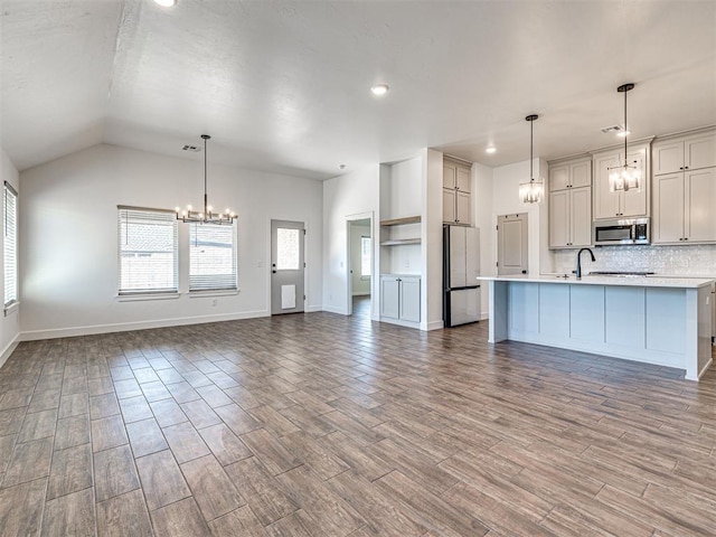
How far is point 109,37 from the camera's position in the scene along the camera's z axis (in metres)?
2.90

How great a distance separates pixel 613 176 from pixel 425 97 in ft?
7.84

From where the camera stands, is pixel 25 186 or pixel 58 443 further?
pixel 25 186

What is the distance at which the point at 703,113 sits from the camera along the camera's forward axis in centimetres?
463

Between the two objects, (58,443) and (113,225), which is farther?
(113,225)

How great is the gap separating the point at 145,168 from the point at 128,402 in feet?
15.6

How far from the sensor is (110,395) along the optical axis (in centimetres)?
325

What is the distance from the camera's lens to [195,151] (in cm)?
622

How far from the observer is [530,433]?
2.48 meters

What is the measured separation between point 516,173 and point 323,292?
16.4ft

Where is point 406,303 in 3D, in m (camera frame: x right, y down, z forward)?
(0.91, 0.66, 6.59)

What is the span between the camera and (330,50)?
318 centimetres

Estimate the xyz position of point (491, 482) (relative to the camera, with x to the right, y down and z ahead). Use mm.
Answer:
(738, 1183, 1943)

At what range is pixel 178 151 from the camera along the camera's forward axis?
622cm

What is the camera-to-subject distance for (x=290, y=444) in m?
2.35

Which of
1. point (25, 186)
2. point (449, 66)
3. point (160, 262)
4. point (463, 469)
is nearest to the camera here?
point (463, 469)

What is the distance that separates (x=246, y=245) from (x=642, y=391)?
6.77m

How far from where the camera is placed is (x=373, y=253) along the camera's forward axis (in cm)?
716

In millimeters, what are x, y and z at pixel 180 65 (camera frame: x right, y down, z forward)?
(-1716, -1966, 3406)

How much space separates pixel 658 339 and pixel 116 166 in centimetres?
824

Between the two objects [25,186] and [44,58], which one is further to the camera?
[25,186]

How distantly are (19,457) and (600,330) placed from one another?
564 centimetres

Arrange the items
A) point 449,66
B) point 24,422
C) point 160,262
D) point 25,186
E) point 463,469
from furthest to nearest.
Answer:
point 160,262
point 25,186
point 449,66
point 24,422
point 463,469
